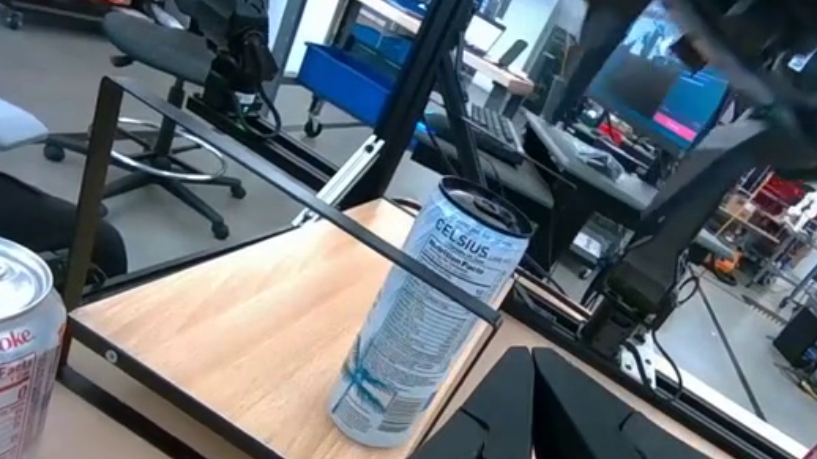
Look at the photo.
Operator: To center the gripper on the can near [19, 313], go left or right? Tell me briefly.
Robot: Left.
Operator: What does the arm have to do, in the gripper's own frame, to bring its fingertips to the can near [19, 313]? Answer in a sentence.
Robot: Go 0.182 m to the left, 0.021 m down and 0.076 m forward.
